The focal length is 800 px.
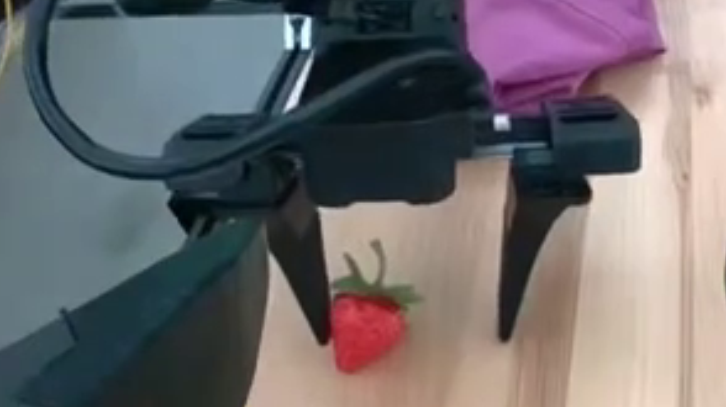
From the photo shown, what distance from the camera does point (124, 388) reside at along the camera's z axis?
0.227ft

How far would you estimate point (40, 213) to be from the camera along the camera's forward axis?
5.968 feet

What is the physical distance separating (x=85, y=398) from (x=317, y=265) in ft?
0.89

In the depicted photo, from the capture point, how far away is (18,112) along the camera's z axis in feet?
6.90

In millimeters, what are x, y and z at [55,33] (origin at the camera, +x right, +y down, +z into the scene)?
(-889, -497, 2337)

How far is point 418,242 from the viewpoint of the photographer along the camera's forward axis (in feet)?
1.28

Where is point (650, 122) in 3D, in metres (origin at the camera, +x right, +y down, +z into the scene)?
(0.148, -0.042, 0.399)

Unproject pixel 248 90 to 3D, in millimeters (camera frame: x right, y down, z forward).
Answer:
(-272, -274, 1918)

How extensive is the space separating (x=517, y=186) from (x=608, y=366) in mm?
86

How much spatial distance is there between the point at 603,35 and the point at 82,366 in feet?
1.26

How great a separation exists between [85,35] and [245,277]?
236.6 centimetres

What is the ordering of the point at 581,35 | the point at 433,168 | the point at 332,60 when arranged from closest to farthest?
the point at 433,168 → the point at 332,60 → the point at 581,35

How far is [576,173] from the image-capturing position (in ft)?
0.96

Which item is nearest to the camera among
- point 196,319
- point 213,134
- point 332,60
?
point 196,319

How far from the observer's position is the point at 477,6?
0.45 meters

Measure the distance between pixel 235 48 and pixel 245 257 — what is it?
202.0 centimetres

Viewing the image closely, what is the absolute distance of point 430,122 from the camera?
0.802 feet

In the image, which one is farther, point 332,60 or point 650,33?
point 650,33

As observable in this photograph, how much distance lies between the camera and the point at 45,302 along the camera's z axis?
163.4cm

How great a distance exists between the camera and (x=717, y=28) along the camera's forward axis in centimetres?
43.1

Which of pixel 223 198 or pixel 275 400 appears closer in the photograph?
pixel 223 198

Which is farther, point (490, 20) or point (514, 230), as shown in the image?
point (490, 20)

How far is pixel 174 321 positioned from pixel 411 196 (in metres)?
0.19
